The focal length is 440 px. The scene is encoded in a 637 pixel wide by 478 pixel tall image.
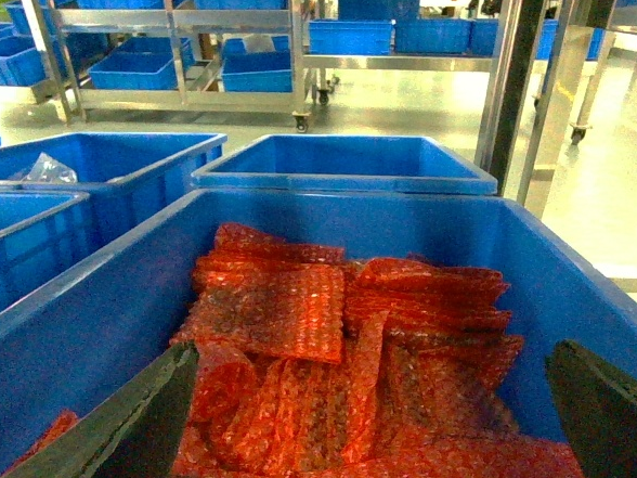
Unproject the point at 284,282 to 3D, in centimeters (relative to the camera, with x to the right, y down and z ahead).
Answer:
(-3.2, 4.1, 40.7)

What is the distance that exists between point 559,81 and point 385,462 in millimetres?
662

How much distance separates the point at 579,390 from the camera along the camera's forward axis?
87 mm

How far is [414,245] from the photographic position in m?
0.497

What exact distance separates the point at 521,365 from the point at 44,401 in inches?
13.64

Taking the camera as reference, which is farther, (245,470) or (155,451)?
(245,470)

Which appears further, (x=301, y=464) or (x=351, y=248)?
(x=351, y=248)

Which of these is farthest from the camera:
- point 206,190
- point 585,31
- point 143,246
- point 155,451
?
point 585,31

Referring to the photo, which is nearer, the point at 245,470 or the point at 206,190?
the point at 245,470

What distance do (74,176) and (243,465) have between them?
0.723 m

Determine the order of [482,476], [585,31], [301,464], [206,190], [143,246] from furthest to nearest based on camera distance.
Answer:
[585,31]
[206,190]
[143,246]
[301,464]
[482,476]

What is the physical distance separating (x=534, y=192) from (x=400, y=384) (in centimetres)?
55.3

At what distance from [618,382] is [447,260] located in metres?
0.425

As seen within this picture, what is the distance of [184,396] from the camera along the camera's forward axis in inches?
3.61

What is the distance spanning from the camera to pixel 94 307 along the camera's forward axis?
288 mm

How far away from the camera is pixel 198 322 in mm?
370

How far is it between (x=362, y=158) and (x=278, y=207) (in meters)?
0.479

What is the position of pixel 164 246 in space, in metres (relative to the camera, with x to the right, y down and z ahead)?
(-0.136, 0.007, 0.386)

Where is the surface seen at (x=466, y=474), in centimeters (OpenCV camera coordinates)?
(7.5, 11.9, 21.3)

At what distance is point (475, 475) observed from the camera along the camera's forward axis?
0.697 feet

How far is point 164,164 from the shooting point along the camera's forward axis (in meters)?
0.647

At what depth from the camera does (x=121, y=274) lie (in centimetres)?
32.1

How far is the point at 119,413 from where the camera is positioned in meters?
0.073
